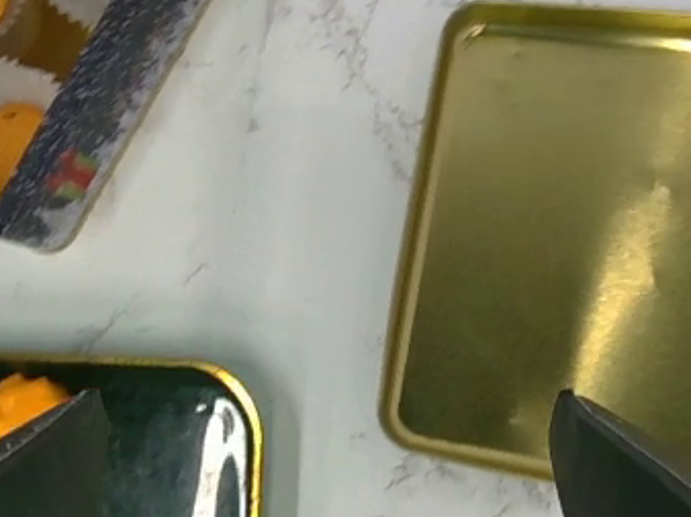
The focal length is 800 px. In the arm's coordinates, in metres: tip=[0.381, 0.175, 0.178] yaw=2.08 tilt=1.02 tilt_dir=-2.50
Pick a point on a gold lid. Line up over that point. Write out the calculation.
Gold lid: pixel (665, 266)
Going straight down, the gripper lands at: (416, 419)
Error right in the picture ≈ 0.092 m
Error up in the picture ≈ 0.054 m
Picture right, in the arm's axes = (cos(yaw), sin(yaw)) = (cos(2.08), sin(2.08)) = (-0.487, 0.873)
Picture up, in the arm's axes = (-sin(yaw), cos(yaw)) = (-0.873, -0.487)
Move = error right × picture right + error up × picture up = 0.092 × (-0.487, 0.873) + 0.054 × (-0.873, -0.487) = (-0.092, 0.054) m
Target = tip + move = (0.381, 0.175) + (-0.092, 0.054) = (0.289, 0.229) m
Length of the move = √((-0.092)² + 0.054²) = 0.107 m
Already lined up (within 0.02 m)? 0.107 ≥ 0.02, so no
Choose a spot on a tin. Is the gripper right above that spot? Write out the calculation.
Tin: pixel (137, 60)
Going straight down, the gripper lands at: (416, 419)
Error right in the picture ≈ -0.105 m
Error up in the picture ≈ 0.142 m
Picture right, in the arm's axes = (cos(yaw), sin(yaw)) = (cos(2.08), sin(2.08)) = (-0.487, 0.873)
Picture up, in the arm's axes = (-sin(yaw), cos(yaw)) = (-0.873, -0.487)
Move = error right × picture right + error up × picture up = -0.105 × (-0.487, 0.873) + 0.142 × (-0.873, -0.487) = (-0.073, -0.161) m
Target = tip + move = (0.381, 0.175) + (-0.073, -0.161) = (0.308, 0.014) m
Length of the move = √((-0.073)² + (-0.161)²) = 0.177 m
Lined up (within 0.02 m)? 0.177 ≥ 0.02, so no
